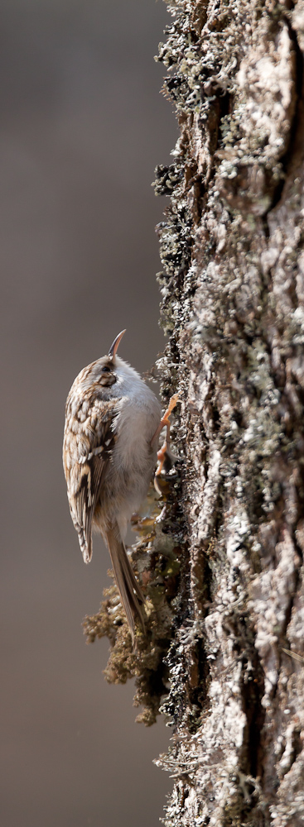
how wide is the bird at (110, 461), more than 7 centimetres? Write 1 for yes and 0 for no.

0

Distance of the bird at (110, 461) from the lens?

33.1 centimetres

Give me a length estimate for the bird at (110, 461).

12.0 centimetres

